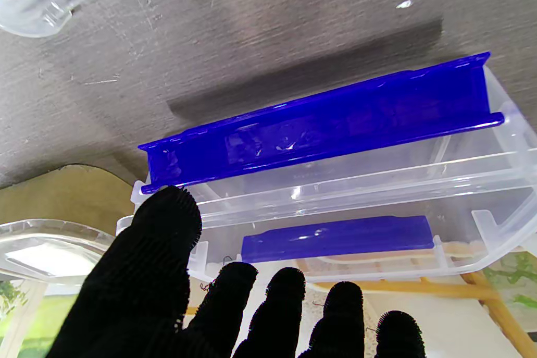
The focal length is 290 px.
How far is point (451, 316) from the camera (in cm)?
26.5
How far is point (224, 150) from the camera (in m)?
0.129
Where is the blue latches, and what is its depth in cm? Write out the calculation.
Location: (322, 124)
Edges: (149, 165), (486, 90)
Size in pixels = √((486 − 149)² + (165 − 90)²) = 345 px
True size ≈ 13.9 cm
Distance from the camera = focal length × true size / size in pixels = 290 × 13.9 / 345 = 11.7 cm
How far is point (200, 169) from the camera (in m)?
0.133
